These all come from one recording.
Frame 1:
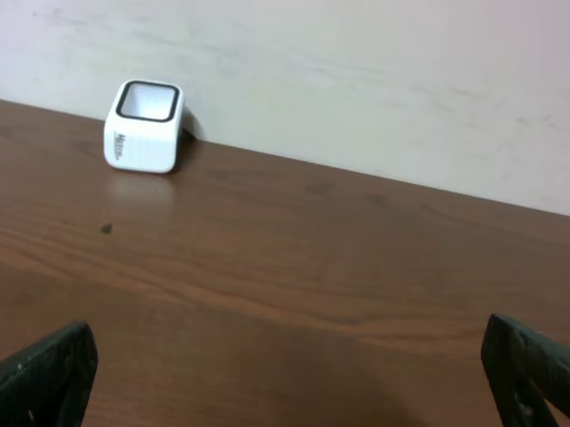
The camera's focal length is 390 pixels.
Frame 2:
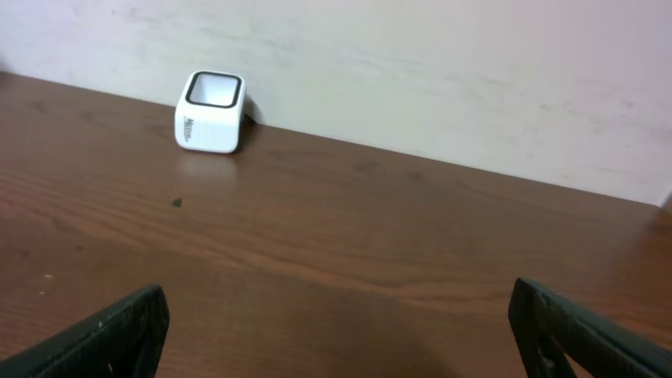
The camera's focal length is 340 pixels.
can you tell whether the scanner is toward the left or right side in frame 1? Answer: left
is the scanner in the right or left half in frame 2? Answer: left
